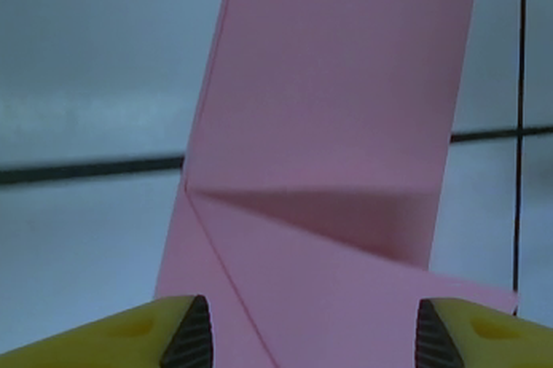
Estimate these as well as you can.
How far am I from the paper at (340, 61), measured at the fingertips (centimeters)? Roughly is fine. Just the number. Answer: 9
